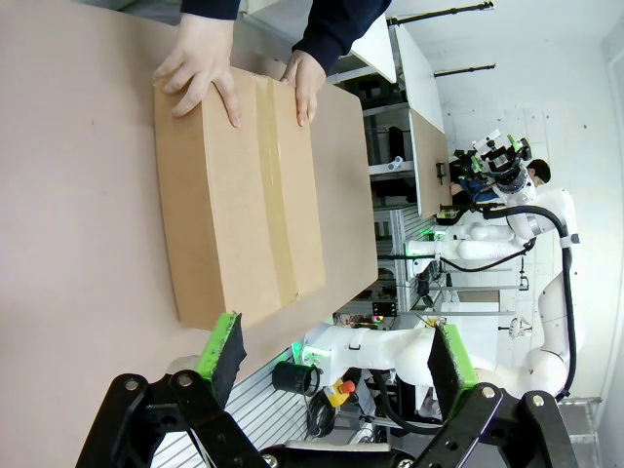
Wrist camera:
Question: the point at (201,250) or the point at (436,373) nearer to camera
Answer: The point at (436,373).

Question: What is the depth value of the point at (302,142)? No need to be exact.
Answer: 23 inches.

Question: Of the two, the point at (526,309) and the point at (154,370), which is closest to the camera?
Answer: The point at (154,370).

Question: Compute the depth of the point at (113,175) in camera coordinates. No need to be exact.
Answer: 16 inches.

Question: Work out how far the point at (302,80) is from the camera's viewpoint. No need to be exact.
Answer: 22 inches.

Question: Report the point-to-point distance between the point at (302,142) and the point at (526,309). No need to be exact.
Answer: 140 inches.

Question: Not the pixel distance, the real one: how far is the point at (113,175) from the point at (154,370)? No need to be exact.
Answer: 11 inches.

